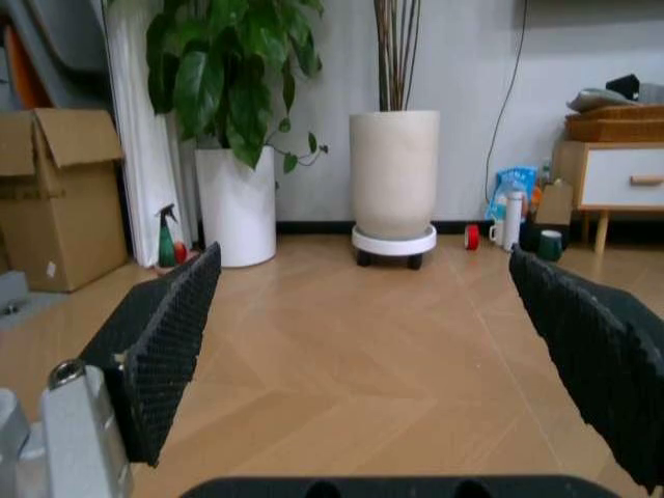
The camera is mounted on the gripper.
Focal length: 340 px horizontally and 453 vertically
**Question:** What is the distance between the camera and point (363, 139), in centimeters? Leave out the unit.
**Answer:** 141.5

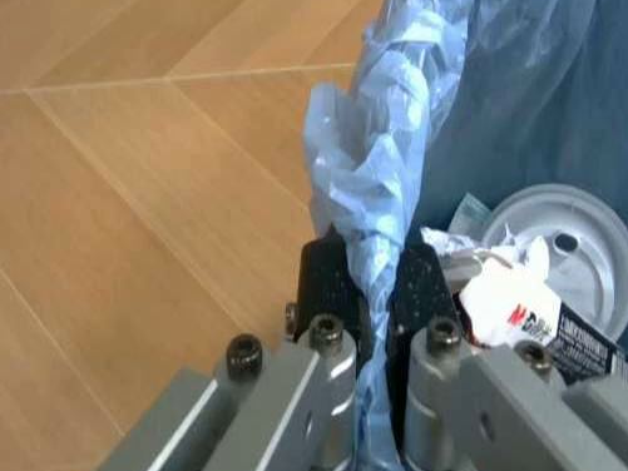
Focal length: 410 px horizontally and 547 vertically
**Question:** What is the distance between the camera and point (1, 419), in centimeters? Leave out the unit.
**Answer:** 44.3

